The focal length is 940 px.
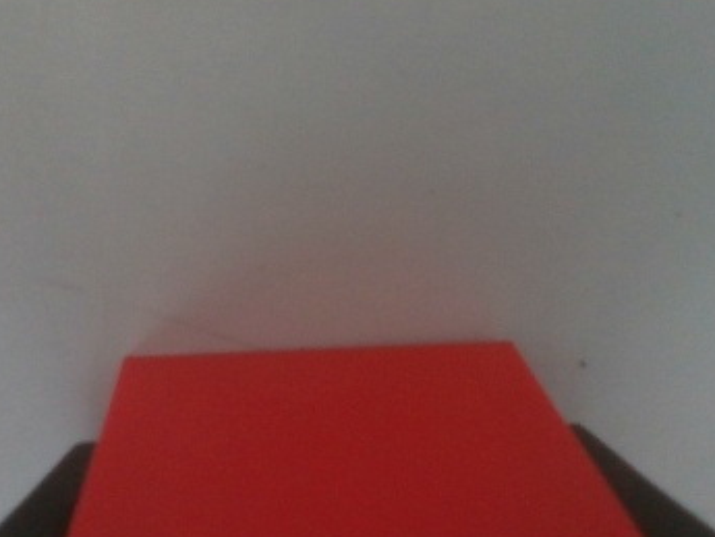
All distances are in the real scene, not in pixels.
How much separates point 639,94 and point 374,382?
4.5cm

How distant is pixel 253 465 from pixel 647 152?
0.196 feet

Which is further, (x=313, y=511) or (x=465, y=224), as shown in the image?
(x=465, y=224)

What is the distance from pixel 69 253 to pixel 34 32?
0.025 m

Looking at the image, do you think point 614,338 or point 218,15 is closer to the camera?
point 218,15

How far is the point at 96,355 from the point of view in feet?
0.365

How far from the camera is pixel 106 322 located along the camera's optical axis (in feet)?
0.361

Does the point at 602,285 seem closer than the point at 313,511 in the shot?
No

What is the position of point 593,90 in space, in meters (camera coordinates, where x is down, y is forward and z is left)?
(-0.021, 0.110, -0.027)

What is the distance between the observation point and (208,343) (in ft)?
0.373

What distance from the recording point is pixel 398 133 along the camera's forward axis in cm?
10.8

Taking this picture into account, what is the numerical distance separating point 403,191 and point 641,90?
30mm

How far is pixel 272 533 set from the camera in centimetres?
8.4

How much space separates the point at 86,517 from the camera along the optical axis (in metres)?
0.085

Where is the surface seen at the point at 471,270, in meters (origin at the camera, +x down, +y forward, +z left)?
(0.000, 0.116, -0.014)

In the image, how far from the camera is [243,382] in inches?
4.28

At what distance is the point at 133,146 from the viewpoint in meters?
0.104

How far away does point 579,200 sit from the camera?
0.115 m

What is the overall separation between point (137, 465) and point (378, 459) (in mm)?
24

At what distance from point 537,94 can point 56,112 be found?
54 millimetres

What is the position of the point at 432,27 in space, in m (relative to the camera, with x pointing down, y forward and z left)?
(-0.026, 0.104, -0.008)
